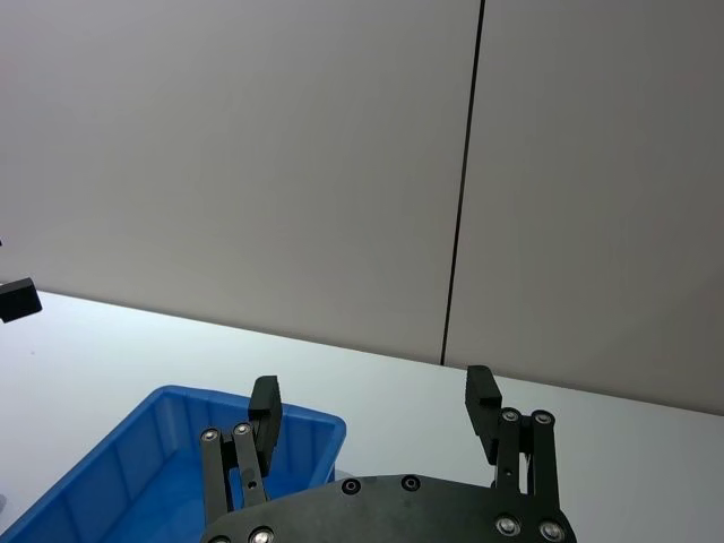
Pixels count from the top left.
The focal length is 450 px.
Please tell me the depth of pixel (217, 294) as seen from the camera. Measure in cm.
65.5 centimetres

whats closer to the camera pixel (318, 24) or pixel (320, 269)
pixel (318, 24)

From this vantage point, how far off is pixel (617, 427) in cm?
47.9 centimetres

For the log: distance between pixel (217, 294) and pixel (320, 269) in cm?
17.5 centimetres

What's the as-the-crow-flies distance from pixel (318, 24) to pixel (604, 130) in cm?
31.3 centimetres

Camera distance of pixel (321, 251) in cm?
57.7 centimetres

Please tell me the depth of pixel (44, 50) as seen from the camera. Measure in cm.
58.1 centimetres

